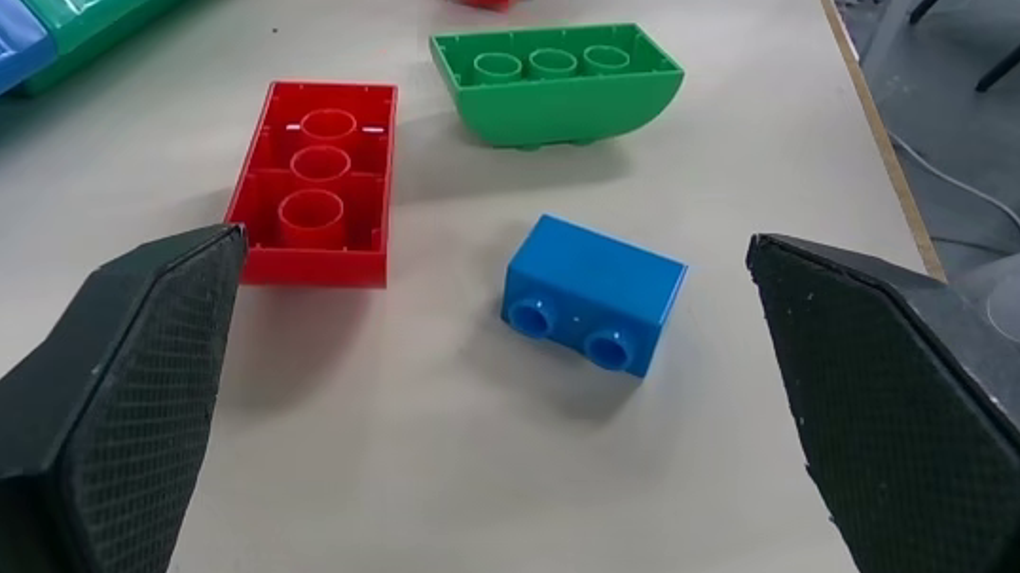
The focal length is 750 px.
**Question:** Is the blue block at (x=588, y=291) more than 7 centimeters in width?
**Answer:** No.

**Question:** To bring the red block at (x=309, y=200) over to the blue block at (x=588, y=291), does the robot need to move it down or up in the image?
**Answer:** down

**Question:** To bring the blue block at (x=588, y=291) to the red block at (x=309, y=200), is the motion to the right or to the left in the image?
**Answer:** left

